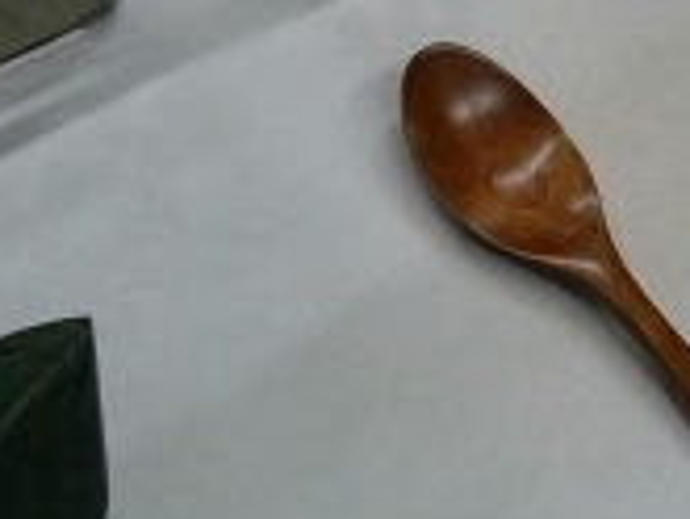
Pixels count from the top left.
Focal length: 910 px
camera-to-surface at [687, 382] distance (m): 0.211
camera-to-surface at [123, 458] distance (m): 0.197
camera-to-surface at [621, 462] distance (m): 0.209
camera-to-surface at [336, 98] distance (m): 0.250
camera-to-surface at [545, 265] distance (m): 0.221
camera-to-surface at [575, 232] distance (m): 0.223
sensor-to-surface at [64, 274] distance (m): 0.216
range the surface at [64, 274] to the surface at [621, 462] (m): 0.138
